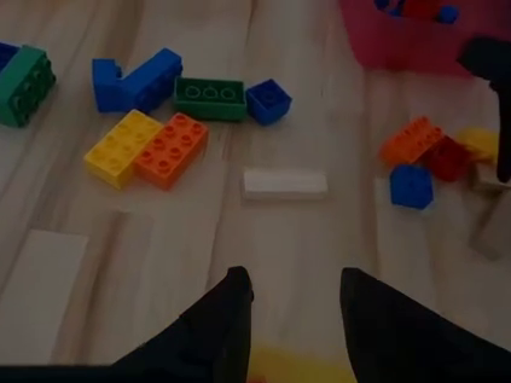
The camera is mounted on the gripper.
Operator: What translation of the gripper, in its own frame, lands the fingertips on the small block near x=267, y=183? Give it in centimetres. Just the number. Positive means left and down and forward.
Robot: (+0.8, +2.7, +22.3)
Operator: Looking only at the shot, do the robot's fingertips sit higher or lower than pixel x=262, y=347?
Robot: higher
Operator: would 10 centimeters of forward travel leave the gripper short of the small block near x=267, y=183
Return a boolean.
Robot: true
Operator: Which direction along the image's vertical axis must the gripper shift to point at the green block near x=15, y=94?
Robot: up
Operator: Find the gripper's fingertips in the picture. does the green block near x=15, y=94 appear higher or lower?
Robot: higher
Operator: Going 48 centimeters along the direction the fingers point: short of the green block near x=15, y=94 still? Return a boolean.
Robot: false
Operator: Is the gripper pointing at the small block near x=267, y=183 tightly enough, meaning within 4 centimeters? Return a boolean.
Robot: true
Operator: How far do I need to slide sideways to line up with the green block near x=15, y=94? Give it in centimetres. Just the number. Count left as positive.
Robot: +20.8
